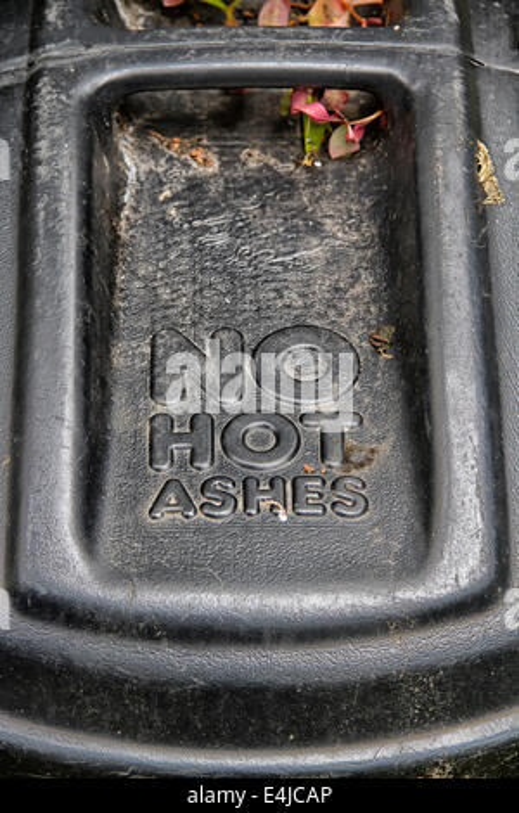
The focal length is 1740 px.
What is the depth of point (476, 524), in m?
0.51
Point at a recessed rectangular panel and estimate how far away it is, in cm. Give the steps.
Position in the image: (255, 294)
Edge pixels: (230, 94), (275, 588)
Size in pixels = √((275 - 230)² + (588 - 94)²) = 496 px
Real size ≈ 15.5 cm
Distance = focal length × real size / size in pixels = 1740 × 15.5 / 496 = 54.4 cm
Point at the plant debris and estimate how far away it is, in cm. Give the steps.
Position in the image: (488, 177)
Edge pixels: (478, 142), (495, 204)
Size in pixels = √((495 - 478)² + (204 - 142)²) = 64 px
Real size ≈ 2.0 cm
Distance = focal length × real size / size in pixels = 1740 × 2.0 / 64 = 54.4 cm
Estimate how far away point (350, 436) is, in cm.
52.9
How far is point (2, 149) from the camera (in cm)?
55.5
